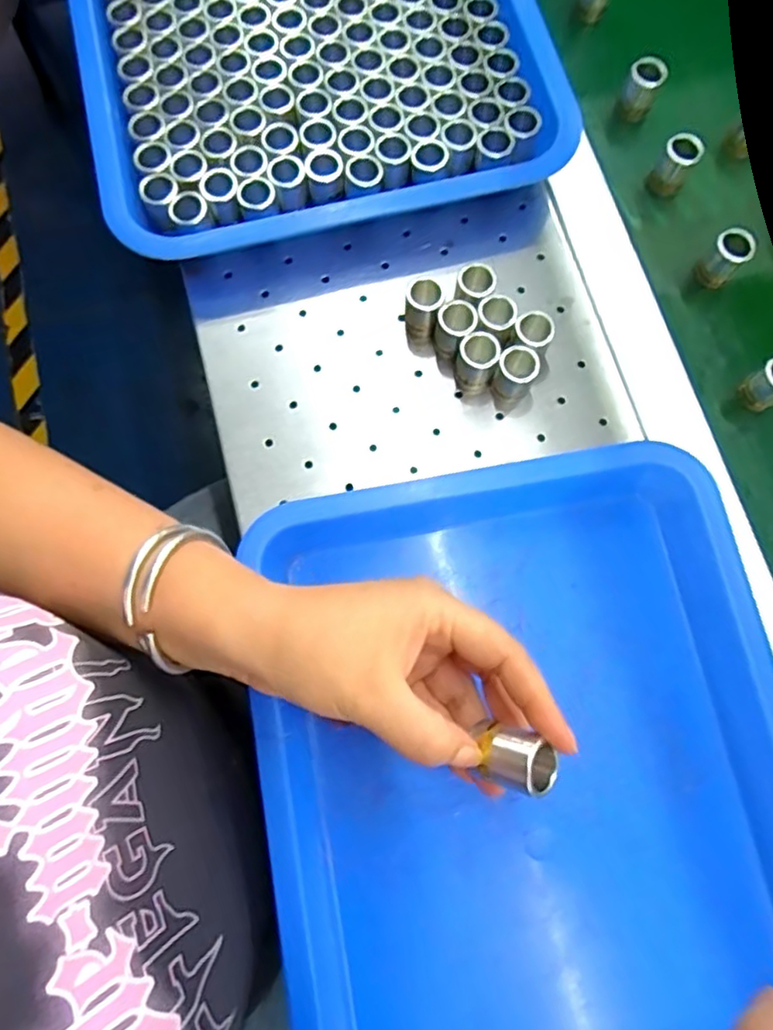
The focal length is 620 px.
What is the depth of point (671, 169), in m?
0.399
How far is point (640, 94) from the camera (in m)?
0.413
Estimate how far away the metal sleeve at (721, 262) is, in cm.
39.5
